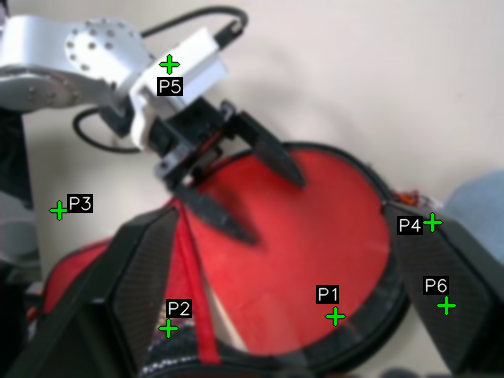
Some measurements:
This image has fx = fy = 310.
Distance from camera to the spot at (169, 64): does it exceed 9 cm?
yes
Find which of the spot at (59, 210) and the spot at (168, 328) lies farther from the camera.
the spot at (59, 210)
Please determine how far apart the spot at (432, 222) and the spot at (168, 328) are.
around 19.3 cm
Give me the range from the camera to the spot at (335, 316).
around 21.5 cm
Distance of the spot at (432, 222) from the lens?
around 7.7 cm
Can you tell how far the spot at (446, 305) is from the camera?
around 7.1 cm
